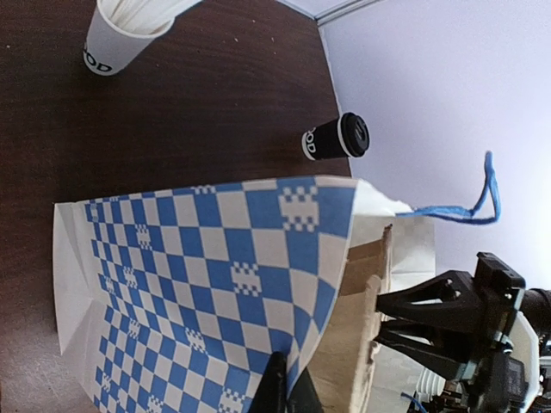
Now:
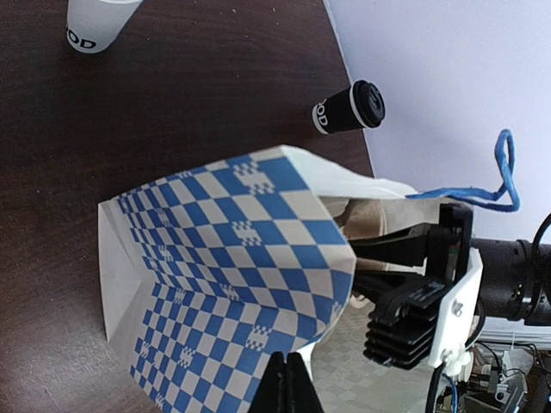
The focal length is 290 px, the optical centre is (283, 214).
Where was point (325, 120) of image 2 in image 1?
[313, 148]
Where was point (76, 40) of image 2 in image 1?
[93, 63]
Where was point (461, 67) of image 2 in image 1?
[444, 101]
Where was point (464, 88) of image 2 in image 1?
[446, 120]
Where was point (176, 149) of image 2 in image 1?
[178, 171]
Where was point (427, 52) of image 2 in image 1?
[413, 84]
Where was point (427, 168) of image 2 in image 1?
[407, 194]
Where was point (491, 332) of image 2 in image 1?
hidden
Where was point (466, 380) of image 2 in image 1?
[439, 395]
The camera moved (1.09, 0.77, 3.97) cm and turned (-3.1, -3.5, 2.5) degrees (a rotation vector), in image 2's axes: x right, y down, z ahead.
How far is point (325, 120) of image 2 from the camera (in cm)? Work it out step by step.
In image 1: (313, 148)
Lens distortion: small
Corrected for the turn = (313, 148) rotated by (3.1, 3.5, -2.5) degrees = (328, 129)
Shift in y = 129 - 120 = 9 px, too small to triangulate
Depth by eye ≈ 50.8 cm
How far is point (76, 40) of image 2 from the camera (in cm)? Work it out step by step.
In image 1: (93, 63)
Lens distortion: too large to triangulate
Depth by eye ≈ 21.9 cm
